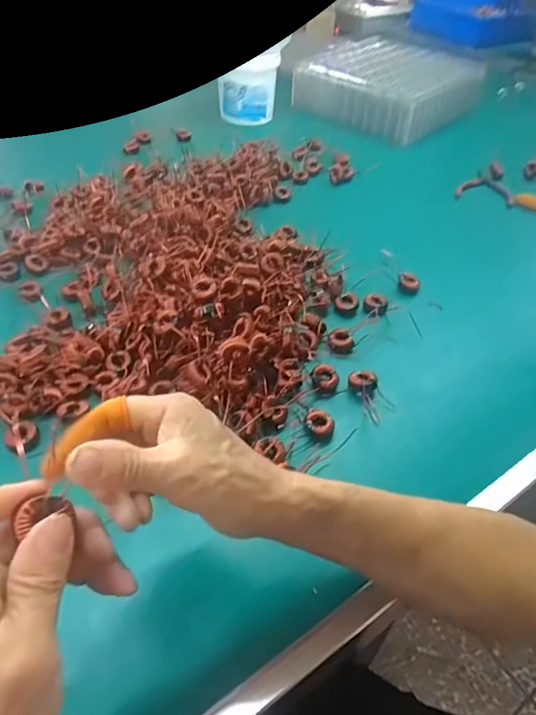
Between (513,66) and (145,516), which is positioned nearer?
(145,516)

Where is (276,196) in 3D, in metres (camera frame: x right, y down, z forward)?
(0.013, -0.241, 0.716)

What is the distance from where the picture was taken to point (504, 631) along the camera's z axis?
30.7cm

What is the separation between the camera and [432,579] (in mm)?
302

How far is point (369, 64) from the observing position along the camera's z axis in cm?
95.6

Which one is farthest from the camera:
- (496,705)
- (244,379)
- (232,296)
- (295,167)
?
(496,705)

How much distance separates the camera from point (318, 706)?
0.393 meters

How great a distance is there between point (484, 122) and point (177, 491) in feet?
2.920

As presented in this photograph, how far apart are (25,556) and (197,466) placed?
0.087m

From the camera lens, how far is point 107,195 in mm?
682

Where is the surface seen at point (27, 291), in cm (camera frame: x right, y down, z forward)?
(-27.3, -7.5, 54.3)

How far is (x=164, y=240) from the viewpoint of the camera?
1.774ft

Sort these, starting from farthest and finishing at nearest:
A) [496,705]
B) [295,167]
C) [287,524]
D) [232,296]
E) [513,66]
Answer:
1. [513,66]
2. [496,705]
3. [295,167]
4. [232,296]
5. [287,524]

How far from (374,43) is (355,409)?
94.1 centimetres

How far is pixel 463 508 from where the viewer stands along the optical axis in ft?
1.026

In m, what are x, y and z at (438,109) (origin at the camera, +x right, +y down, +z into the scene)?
(0.299, -0.434, 0.839)

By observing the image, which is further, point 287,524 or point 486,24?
point 486,24

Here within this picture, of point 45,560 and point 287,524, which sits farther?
point 287,524

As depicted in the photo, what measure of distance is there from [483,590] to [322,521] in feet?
0.383

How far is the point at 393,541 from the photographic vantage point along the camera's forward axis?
295 mm

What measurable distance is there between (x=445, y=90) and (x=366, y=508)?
31.97 inches

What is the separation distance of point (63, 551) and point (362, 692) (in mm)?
313

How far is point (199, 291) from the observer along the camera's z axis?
1.536 feet
